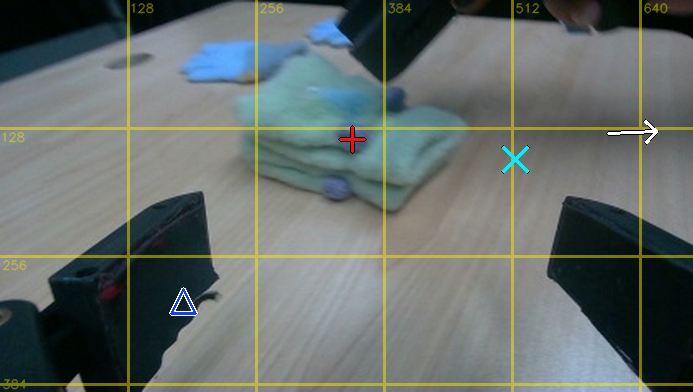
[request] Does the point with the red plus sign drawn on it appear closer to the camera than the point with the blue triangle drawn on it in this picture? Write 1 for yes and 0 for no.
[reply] 0
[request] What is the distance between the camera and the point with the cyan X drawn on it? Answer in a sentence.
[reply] Its depth is about 211 millimeters.
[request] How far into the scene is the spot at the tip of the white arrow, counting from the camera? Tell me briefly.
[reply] About 221 millimeters from the camera.
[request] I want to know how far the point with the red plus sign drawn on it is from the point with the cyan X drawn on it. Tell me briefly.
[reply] About 106 millimeters, straight-line.
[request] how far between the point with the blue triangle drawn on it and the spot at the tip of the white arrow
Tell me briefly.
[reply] 278 millimeters
